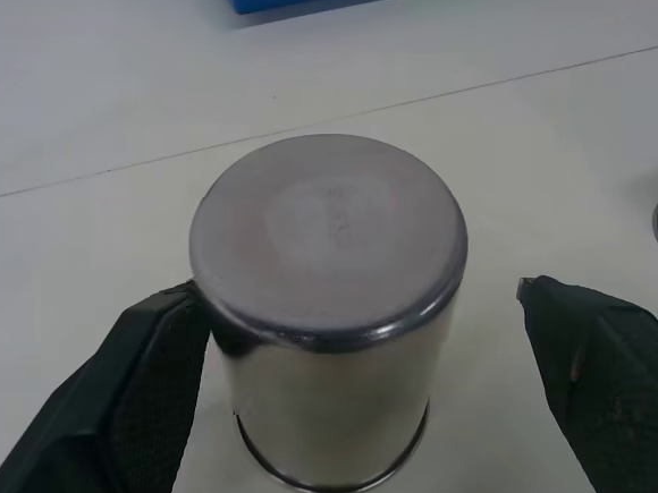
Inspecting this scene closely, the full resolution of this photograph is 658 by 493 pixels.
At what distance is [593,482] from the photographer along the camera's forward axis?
0.230 ft

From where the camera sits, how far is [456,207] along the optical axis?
0.086 m

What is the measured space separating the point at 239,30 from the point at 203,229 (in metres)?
0.244

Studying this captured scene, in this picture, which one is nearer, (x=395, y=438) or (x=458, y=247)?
(x=458, y=247)

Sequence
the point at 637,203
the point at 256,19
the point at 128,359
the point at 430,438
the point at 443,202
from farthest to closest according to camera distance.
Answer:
the point at 256,19
the point at 637,203
the point at 430,438
the point at 443,202
the point at 128,359

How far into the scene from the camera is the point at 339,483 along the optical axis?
114 millimetres

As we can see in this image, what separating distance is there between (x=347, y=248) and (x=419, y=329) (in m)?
0.018

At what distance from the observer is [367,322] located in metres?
0.070

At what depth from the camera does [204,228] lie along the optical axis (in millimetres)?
83

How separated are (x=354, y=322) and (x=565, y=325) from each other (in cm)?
3.8

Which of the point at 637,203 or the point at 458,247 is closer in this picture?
the point at 458,247

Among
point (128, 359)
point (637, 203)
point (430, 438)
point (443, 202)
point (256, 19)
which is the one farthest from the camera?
point (256, 19)

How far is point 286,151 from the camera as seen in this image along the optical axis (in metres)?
0.095

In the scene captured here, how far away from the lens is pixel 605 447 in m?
0.068

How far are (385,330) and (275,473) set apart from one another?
0.220ft

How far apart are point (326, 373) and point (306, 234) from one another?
0.025 metres

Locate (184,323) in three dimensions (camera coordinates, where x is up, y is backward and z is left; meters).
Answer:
(-0.013, -0.076, 0.024)

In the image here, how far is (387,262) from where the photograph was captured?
0.077 m

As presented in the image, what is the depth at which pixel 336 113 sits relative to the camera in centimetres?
22.6

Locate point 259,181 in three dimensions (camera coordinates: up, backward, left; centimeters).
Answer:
(1.3, -9.0, 1.4)

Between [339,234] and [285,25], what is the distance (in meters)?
0.249

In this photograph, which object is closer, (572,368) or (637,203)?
(572,368)

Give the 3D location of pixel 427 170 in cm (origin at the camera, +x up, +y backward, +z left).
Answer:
(1.5, -9.1, -2.0)
